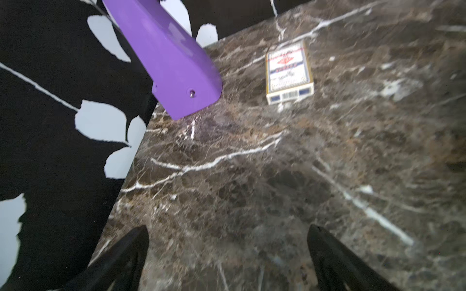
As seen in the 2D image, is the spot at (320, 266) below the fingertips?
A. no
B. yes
B
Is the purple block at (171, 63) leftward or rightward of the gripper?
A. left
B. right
A
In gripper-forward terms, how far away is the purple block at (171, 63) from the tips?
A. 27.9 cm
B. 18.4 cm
B
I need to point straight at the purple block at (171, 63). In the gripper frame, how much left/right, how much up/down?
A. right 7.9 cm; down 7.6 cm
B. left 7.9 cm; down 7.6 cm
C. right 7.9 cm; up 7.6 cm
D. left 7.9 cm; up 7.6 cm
D
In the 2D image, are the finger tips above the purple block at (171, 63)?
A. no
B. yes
A
